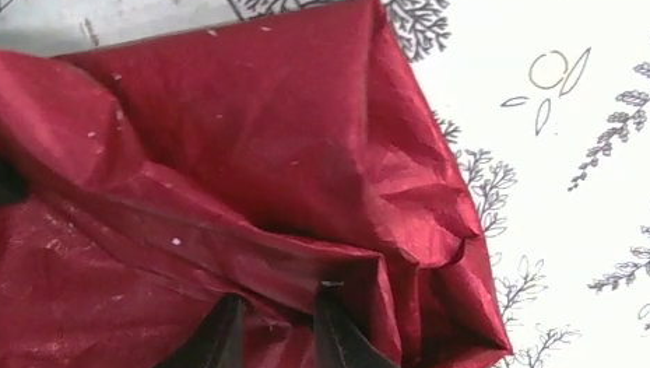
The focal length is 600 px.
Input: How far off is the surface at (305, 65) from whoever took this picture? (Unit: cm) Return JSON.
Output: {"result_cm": 11.6}
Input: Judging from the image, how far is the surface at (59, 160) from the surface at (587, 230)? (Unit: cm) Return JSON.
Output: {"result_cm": 11.4}
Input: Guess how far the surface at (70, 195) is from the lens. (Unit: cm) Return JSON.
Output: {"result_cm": 12.3}
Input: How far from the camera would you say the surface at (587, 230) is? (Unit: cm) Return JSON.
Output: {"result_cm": 13.8}
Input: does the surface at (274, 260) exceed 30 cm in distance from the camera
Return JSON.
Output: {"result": false}
